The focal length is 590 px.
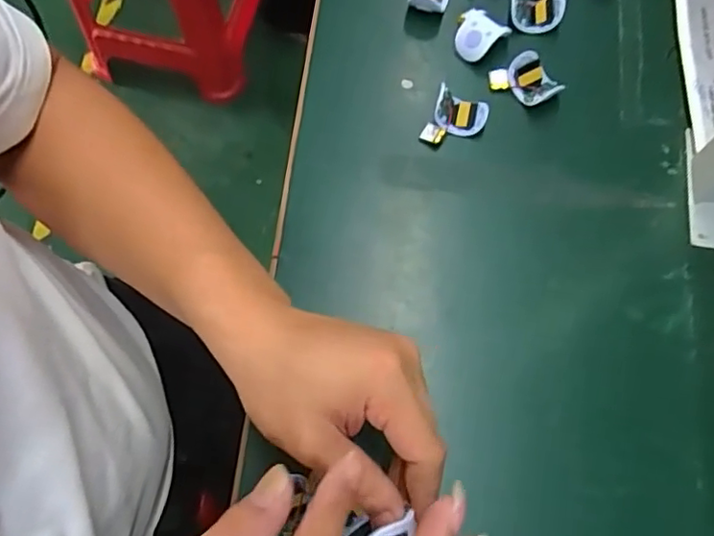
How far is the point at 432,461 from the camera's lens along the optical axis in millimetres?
266

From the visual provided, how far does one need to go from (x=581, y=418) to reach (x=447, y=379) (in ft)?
0.30

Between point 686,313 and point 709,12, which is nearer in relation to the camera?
point 686,313

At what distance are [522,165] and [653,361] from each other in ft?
0.56

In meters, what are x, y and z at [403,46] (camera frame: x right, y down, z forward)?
(0.040, -0.184, 0.517)

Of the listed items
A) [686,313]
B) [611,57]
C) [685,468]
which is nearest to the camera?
[685,468]

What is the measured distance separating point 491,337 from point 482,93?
0.20 m

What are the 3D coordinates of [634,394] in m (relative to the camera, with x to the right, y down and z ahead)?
(0.186, 0.086, 0.389)

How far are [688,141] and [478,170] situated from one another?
0.16m

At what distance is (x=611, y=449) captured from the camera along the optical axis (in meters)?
0.38

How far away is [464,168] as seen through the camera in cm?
45.8

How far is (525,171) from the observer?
1.507ft

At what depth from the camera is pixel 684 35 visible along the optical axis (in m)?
0.49

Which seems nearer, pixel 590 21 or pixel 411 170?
pixel 411 170

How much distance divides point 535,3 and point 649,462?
1.204 feet

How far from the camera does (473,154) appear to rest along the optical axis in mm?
464

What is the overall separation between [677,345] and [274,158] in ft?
3.33

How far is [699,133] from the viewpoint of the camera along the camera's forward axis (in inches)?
17.94

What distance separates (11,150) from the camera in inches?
13.58

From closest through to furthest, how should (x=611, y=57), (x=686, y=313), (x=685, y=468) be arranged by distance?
(x=685, y=468) < (x=686, y=313) < (x=611, y=57)

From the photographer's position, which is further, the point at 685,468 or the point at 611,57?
the point at 611,57

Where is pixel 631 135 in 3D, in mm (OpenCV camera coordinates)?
(213, -99, 467)

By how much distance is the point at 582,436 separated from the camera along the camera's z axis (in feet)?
1.26
